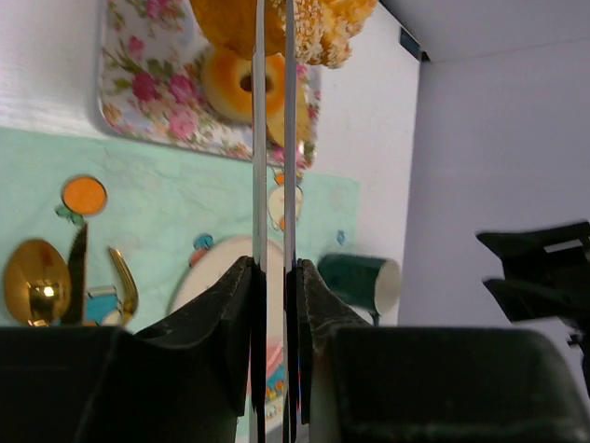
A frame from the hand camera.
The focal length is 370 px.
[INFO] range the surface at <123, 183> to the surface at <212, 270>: 136 mm
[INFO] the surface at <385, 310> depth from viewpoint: 531 mm
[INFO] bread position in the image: <306, 26>
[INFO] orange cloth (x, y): no orange cloth visible
